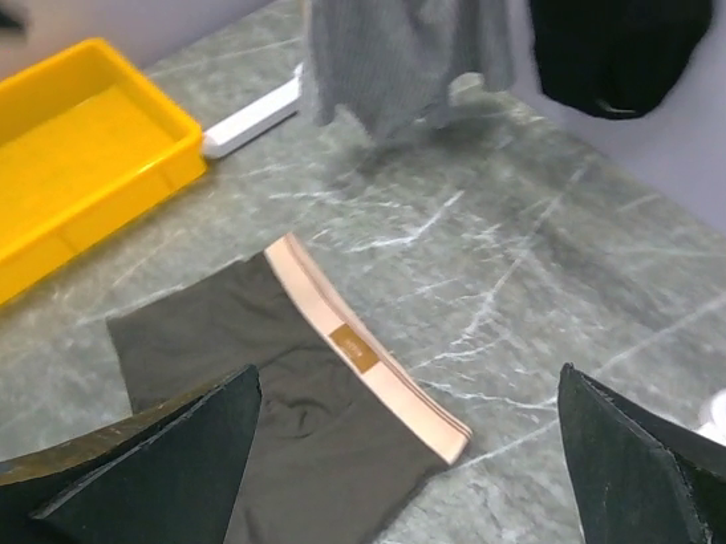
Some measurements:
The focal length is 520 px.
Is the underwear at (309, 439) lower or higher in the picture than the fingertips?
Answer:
lower
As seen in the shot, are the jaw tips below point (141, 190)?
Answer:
yes
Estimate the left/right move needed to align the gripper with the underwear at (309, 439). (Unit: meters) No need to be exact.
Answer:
left by 0.10 meters
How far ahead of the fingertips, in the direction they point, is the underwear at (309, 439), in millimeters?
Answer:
around 139 millimeters
